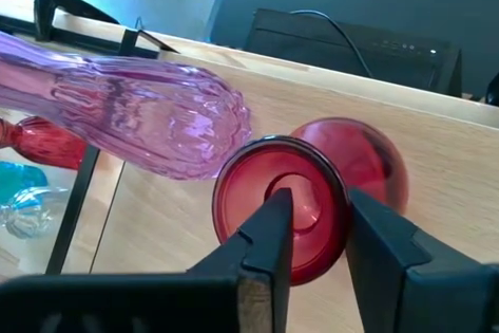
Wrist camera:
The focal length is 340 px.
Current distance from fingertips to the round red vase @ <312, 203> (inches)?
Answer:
0.3 in
